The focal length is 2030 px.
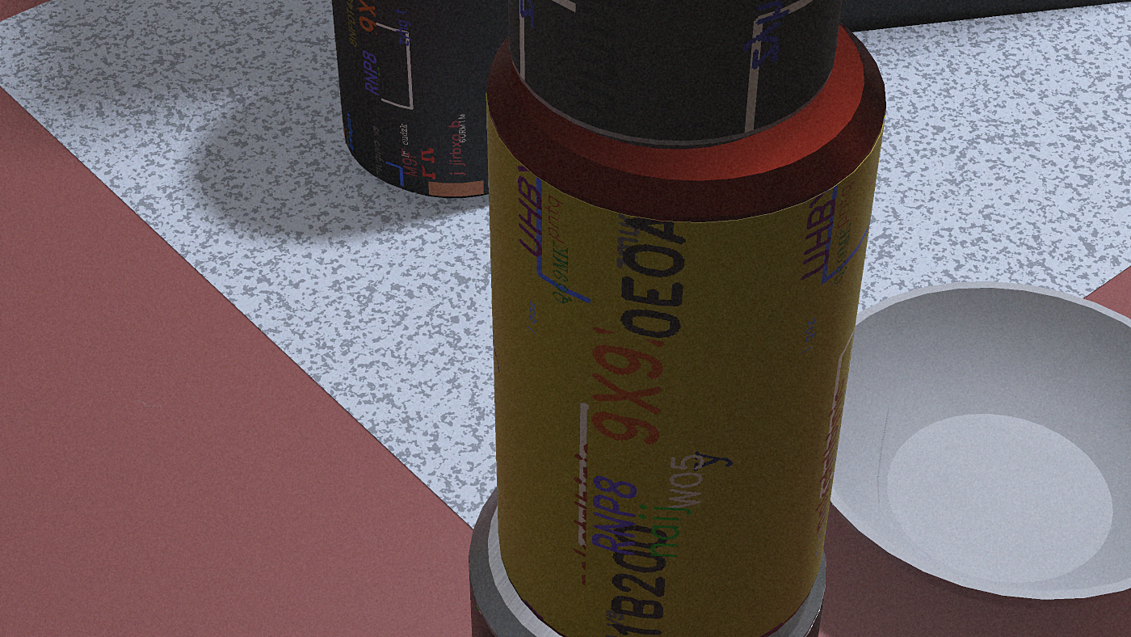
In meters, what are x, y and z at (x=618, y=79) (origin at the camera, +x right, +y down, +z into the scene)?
(0.008, -0.036, 0.306)

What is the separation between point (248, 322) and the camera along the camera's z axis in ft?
2.212

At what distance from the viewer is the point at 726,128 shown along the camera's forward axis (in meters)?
0.312

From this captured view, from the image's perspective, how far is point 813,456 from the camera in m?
0.367

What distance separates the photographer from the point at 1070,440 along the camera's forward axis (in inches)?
24.85

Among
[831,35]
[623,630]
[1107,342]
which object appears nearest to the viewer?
[831,35]

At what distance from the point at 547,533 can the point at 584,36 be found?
0.366 ft

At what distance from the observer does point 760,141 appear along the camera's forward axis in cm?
32.0

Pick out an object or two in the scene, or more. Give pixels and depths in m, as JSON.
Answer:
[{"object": "can", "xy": [674, 357], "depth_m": 0.334}]

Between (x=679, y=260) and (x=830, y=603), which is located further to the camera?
(x=830, y=603)

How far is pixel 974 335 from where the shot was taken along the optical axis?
0.642 metres

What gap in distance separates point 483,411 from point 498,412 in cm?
26.6

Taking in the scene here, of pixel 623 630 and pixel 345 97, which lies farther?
pixel 345 97

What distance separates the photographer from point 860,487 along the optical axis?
1.997 feet

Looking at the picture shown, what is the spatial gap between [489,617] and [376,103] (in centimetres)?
31.8

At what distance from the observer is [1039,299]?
2.090 feet

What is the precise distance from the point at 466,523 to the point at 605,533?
24.8 cm

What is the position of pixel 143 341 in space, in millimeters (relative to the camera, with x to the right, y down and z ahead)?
(-139, 8, 668)
